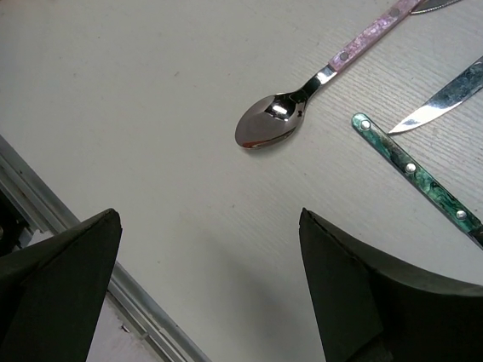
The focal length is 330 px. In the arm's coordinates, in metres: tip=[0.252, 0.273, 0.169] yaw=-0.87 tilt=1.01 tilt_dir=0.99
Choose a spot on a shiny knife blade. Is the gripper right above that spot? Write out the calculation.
Shiny knife blade: pixel (480, 73)
Going straight down, the gripper lands at: (289, 209)
Error right in the picture ≈ 0.138 m
Error up in the picture ≈ 0.099 m
Picture right, in the arm's axes = (cos(yaw), sin(yaw)) = (cos(-0.87), sin(-0.87)) = (0.645, -0.764)
Picture up, in the arm's axes = (-sin(yaw), cos(yaw)) = (0.764, 0.645)
Move = error right × picture right + error up × picture up = 0.138 × (0.645, -0.764) + 0.099 × (0.764, 0.645) = (0.165, -0.042) m
Target = tip + move = (0.252, 0.273) + (0.165, -0.042) = (0.417, 0.231) m
Length of the move = √(0.165² + (-0.042)²) = 0.170 m
Lined up (within 0.02 m)? 0.170 ≥ 0.02, so no
